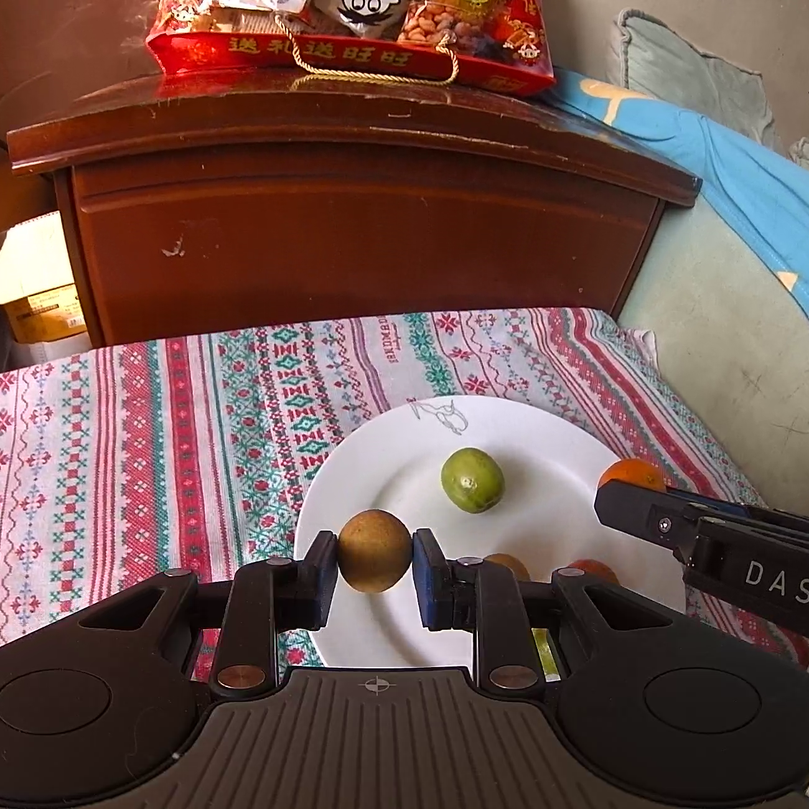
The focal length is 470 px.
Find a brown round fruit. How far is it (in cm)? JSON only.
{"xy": [375, 549], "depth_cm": 13.8}
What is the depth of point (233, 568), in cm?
19.8
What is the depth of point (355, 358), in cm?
30.1
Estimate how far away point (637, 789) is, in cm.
3.5
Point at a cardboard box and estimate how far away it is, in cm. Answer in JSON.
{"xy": [36, 280], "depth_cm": 33.1}
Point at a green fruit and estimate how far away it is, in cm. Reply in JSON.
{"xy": [472, 480], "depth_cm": 21.7}
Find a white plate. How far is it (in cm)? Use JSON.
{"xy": [540, 436], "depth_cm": 26.6}
